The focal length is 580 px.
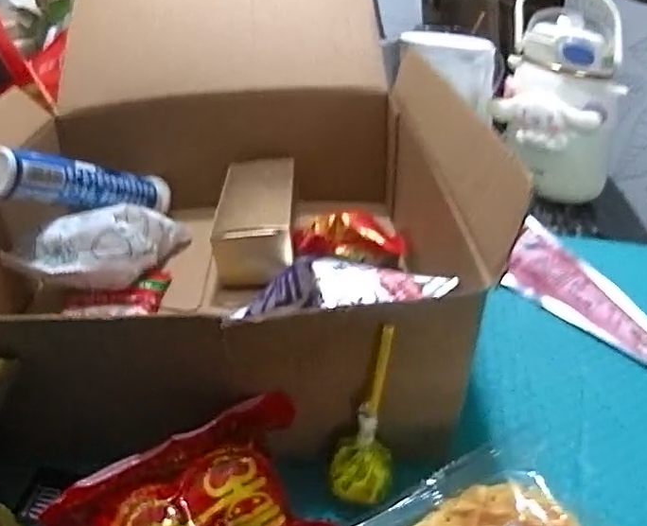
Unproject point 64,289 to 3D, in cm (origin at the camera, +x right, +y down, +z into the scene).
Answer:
(-15.2, 1.2, 32.0)

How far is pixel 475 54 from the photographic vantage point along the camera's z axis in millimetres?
435

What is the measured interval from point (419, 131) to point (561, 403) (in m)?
0.16

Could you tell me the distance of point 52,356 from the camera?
188 mm

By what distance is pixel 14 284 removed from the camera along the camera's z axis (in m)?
0.30

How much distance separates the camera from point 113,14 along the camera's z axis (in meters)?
0.40

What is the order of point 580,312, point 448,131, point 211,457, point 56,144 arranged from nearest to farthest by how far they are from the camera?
1. point 211,457
2. point 448,131
3. point 580,312
4. point 56,144

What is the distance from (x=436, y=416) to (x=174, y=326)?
108 mm

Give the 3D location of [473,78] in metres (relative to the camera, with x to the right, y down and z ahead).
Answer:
(0.122, -0.149, 0.441)

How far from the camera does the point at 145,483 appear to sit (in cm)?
18.0

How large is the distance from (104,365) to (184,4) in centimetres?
31.5

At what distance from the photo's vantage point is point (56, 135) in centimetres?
37.8

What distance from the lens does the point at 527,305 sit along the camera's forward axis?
328mm

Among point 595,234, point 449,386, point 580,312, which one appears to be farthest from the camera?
point 595,234

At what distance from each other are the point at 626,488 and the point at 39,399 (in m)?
0.25

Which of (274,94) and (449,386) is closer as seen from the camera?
(449,386)

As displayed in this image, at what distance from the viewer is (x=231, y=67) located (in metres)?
0.38

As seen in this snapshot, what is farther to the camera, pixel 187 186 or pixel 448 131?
pixel 187 186

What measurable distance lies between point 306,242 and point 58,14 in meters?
0.50

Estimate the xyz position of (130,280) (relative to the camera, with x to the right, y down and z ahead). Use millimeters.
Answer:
(-105, 8, 307)

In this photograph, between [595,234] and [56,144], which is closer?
[56,144]

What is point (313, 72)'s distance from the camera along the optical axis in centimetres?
38.4

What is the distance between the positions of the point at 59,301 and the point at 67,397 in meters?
0.13
